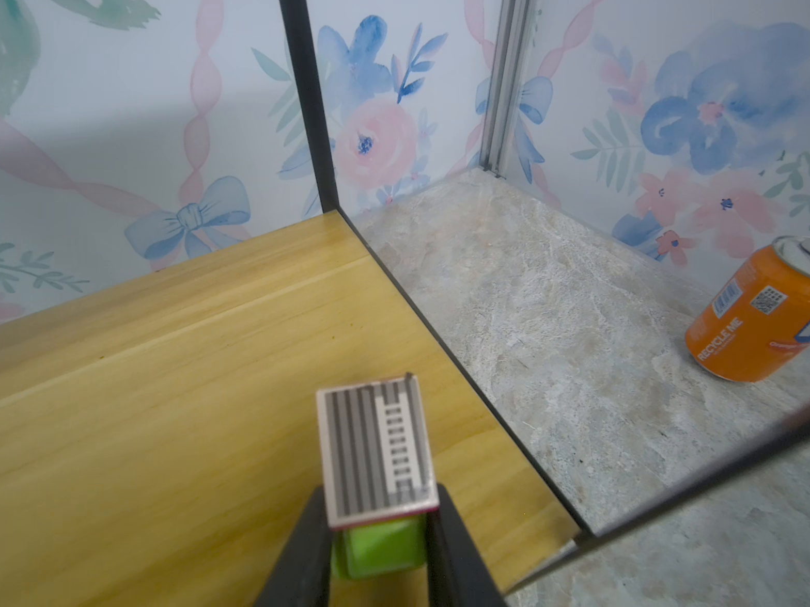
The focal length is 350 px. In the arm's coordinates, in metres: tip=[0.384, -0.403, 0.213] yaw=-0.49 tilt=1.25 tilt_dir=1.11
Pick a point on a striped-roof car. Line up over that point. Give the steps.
Striped-roof car: pixel (375, 448)
Going straight down, the gripper lands at: (374, 505)
Gap right in the picture: about 0.002 m
Gap up in the picture: about 0.002 m
Picture right, in the arm's axes = (cos(yaw), sin(yaw)) = (cos(-0.49), sin(-0.49)) = (0.882, -0.471)
Picture up, in the arm's axes = (-sin(yaw), cos(yaw)) = (0.471, 0.882)
Move = gap right * picture right + gap up * picture up = 0.002 * (0.882, -0.471) + 0.002 * (0.471, 0.882) = (0.003, 0.001) m
New position = tip + move = (0.384, -0.403) + (0.003, 0.001) = (0.387, -0.402) m
Length of the move = sqrt(0.003^2 + 0.001^2) = 0.003 m
Lined up to begin with (within 0.02 m)? 0.003 < 0.02, so yes
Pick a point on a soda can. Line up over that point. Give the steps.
Soda can: pixel (780, 309)
Going straight down, the gripper lands at: (374, 505)
Gap right in the picture: about 0.300 m
Gap up in the picture: about 0.150 m
Picture right, in the arm's axes = (cos(yaw), sin(yaw)) = (cos(-0.49), sin(-0.49)) = (0.882, -0.471)
Picture up, in the arm's axes = (-sin(yaw), cos(yaw)) = (0.471, 0.882)
Move = gap right * picture right + gap up * picture up = 0.300 * (0.882, -0.471) + 0.150 * (0.471, 0.882) = (0.335, -0.009) m
New position = tip + move = (0.384, -0.403) + (0.335, -0.009) = (0.719, -0.412) m
Length of the move = sqrt(0.335^2 + (-0.009)^2) = 0.335 m
Lined up to begin with (within 0.02 m)? 0.335 >= 0.02, so no
